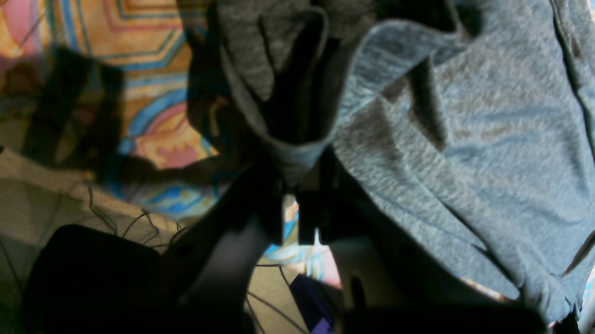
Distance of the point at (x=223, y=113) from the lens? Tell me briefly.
Looks like 11.2 cm.
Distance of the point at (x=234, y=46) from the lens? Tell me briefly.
Looks like 9.5 cm.
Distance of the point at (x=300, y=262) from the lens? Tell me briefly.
Looks like 16.1 cm.
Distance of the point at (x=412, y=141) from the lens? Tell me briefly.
Looks like 13.6 cm.
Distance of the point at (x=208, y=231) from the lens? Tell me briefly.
Looks like 6.9 cm.
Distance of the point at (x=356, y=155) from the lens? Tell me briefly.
Looks like 12.7 cm.
